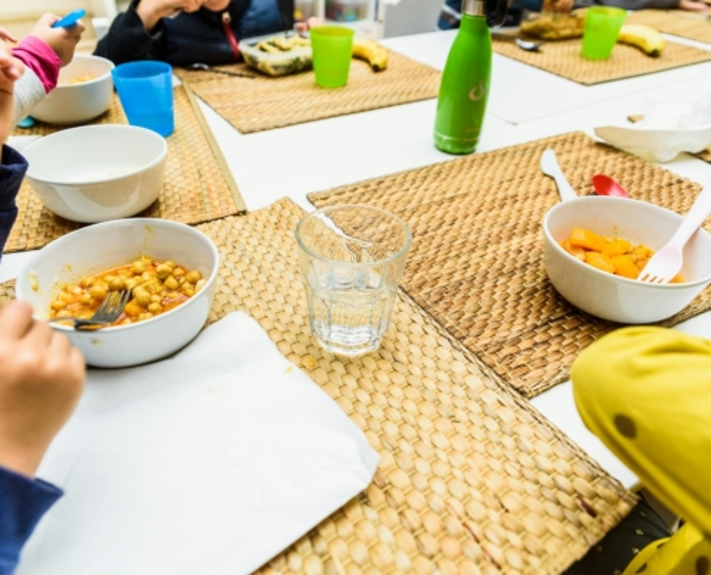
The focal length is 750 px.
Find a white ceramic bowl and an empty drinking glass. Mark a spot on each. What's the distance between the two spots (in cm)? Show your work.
White ceramic bowl: at (114, 253), depth ≈ 62.7 cm
Empty drinking glass: at (351, 273), depth ≈ 58.1 cm
Difference across the image ≈ 19.9 cm
Depth difference = 62.7 - 58.1 = 4.6 cm
Distance = √(difference across the image² + depth difference²) = √(19.9² + 4.6²) = 20.4 cm
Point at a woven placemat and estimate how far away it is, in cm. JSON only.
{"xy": [310, 98], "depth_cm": 101.1}
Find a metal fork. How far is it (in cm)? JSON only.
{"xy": [102, 311], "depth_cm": 56.8}
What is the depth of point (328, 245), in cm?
65.2
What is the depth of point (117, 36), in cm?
99.8
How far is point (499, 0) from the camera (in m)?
0.78
